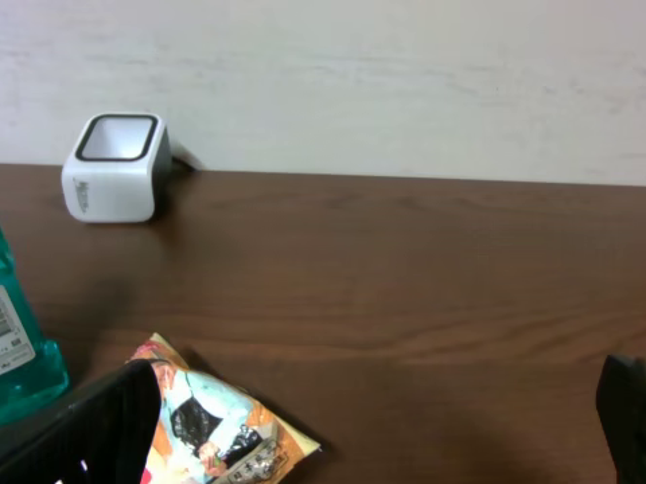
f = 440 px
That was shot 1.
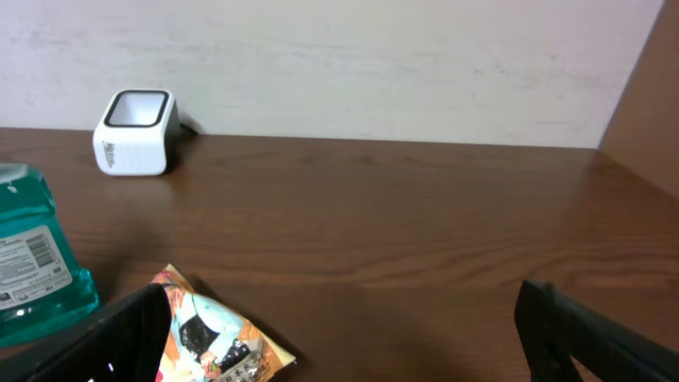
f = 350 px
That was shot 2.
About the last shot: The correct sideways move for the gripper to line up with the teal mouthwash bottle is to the left.
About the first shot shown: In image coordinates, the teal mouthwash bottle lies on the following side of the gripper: left.
